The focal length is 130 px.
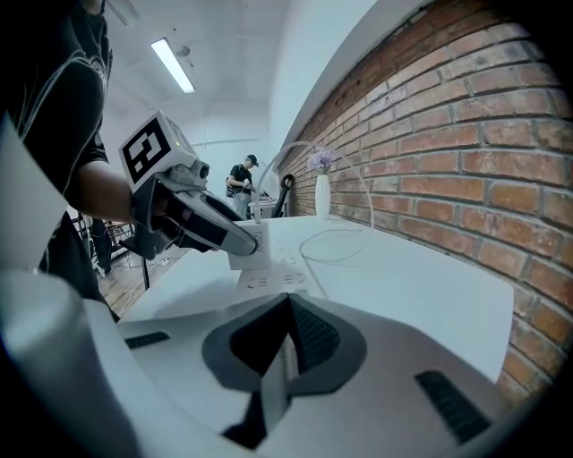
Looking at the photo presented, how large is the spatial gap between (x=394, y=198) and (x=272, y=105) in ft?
8.45

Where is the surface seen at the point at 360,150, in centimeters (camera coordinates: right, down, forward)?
(30.4, -32.5, 47.7)

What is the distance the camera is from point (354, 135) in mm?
492

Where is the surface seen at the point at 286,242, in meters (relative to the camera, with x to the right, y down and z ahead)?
(-0.003, 0.039, 0.362)

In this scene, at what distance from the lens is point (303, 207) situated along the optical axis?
1314mm

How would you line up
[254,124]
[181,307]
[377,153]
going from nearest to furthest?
1. [181,307]
2. [377,153]
3. [254,124]

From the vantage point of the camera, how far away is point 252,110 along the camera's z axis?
239.2cm

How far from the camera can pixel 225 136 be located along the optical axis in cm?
244.9

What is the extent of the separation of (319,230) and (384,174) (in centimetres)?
30.2

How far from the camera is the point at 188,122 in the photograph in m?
2.17

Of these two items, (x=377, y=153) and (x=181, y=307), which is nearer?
(x=181, y=307)

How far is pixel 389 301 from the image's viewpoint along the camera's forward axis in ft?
0.44

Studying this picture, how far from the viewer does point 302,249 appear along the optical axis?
319 mm

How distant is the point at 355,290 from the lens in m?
0.17

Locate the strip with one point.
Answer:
[264,281]

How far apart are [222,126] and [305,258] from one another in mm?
3442

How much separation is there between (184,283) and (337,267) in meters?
0.27

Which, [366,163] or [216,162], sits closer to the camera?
[366,163]
